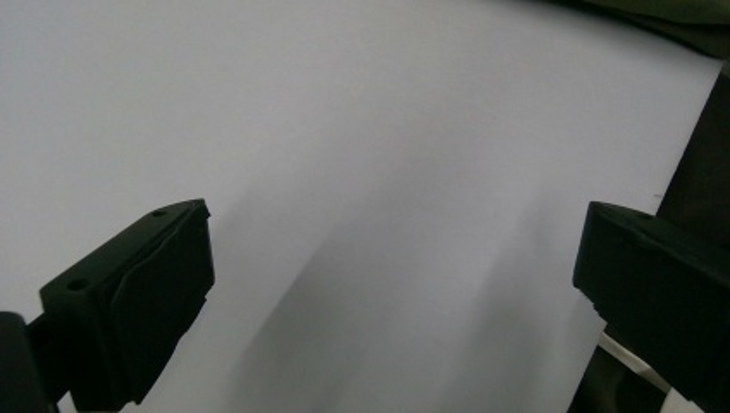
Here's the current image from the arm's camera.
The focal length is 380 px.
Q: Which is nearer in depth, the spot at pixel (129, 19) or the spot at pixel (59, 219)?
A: The closer one is the spot at pixel (59, 219).
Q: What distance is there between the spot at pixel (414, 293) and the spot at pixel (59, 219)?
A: They're about 13.2 cm apart.
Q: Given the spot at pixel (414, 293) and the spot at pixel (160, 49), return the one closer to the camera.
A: I'd say the spot at pixel (414, 293).
